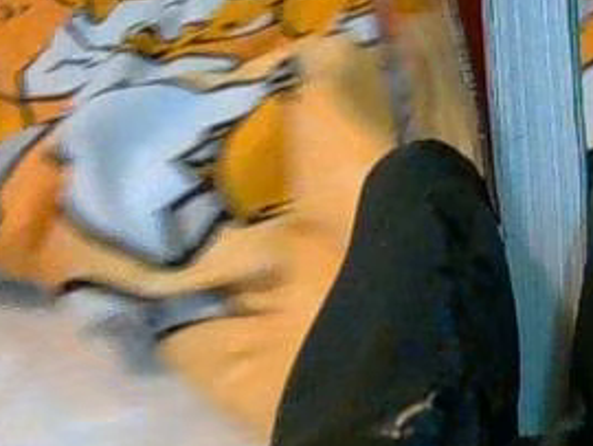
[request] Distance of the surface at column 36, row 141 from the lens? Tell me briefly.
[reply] Roughly 50.7 cm.
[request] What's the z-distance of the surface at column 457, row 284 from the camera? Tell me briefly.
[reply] Roughly 6.7 cm.
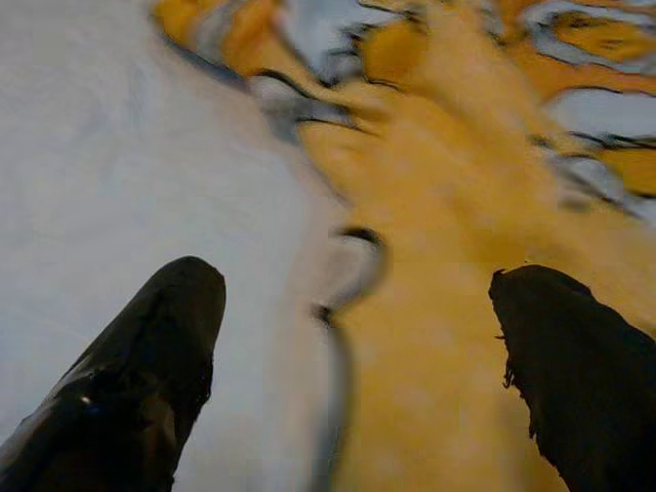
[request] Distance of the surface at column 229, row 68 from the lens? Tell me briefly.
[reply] Roughly 42.5 cm.
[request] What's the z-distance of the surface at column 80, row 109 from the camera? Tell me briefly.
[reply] Roughly 38.3 cm.
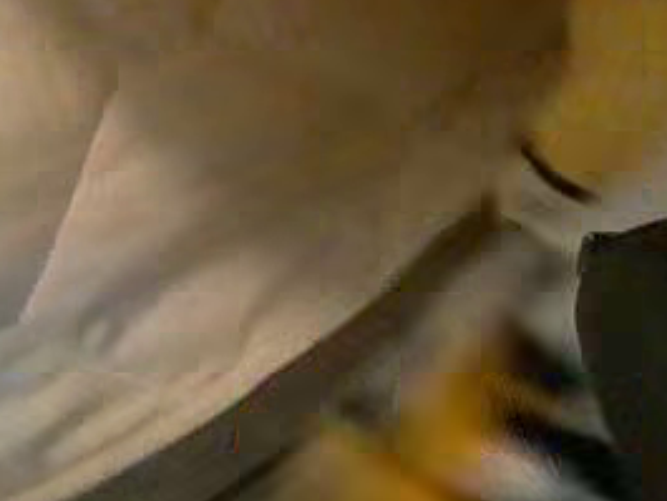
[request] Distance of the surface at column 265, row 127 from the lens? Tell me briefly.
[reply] Roughly 33.4 cm.
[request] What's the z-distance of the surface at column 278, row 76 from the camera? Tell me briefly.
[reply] Roughly 33.6 cm.
